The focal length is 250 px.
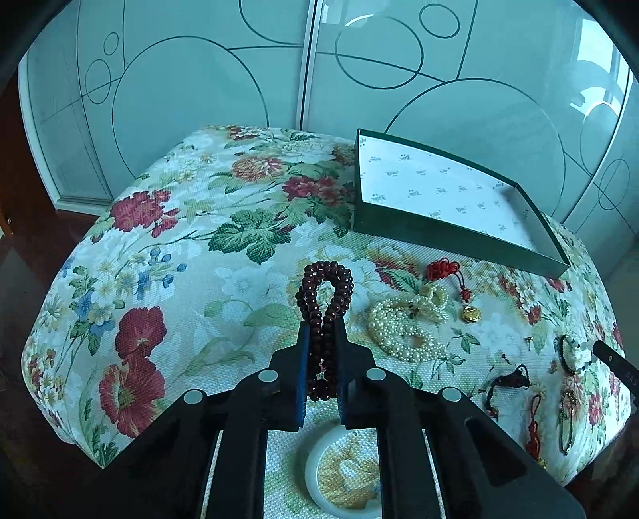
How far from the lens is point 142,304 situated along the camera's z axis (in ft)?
0.52

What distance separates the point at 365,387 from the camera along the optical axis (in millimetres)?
71

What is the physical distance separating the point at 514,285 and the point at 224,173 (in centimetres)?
37.9

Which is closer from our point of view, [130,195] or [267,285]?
[267,285]

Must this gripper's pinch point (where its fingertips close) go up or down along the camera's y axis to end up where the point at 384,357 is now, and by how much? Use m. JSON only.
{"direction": "down", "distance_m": 0.028}

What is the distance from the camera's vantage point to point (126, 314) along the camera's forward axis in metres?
0.15

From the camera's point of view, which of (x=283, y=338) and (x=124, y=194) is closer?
(x=283, y=338)

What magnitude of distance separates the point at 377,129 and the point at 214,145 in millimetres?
293

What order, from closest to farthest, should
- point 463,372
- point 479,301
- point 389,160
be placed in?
1. point 463,372
2. point 479,301
3. point 389,160

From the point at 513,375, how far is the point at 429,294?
4.23 inches

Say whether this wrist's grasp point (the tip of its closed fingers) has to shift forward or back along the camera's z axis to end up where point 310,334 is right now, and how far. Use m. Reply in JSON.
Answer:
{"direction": "back", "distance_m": 0.018}

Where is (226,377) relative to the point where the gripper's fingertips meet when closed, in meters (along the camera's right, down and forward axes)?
(-0.061, 0.036, 0.006)

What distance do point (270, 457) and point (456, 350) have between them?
15.5cm

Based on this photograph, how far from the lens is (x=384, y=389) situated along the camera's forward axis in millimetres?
66

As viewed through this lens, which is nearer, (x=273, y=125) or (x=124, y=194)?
(x=124, y=194)

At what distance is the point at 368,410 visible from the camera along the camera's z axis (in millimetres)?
62

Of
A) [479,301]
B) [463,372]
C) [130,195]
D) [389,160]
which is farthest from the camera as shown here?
[389,160]

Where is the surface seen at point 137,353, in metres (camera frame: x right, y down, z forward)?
(-0.134, 0.063, 0.132)

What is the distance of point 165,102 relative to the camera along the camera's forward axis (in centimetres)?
38.0

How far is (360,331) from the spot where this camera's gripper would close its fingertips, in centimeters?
4.9

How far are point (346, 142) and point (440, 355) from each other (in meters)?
0.35

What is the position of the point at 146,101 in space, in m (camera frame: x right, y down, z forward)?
(-0.424, -0.399, 0.370)

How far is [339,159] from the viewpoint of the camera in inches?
12.85

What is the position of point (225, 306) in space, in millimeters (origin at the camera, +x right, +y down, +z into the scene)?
(-71, 29, 169)

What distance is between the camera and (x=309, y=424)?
4.92 inches

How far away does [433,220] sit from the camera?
20.5 centimetres

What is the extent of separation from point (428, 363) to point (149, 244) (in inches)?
10.43
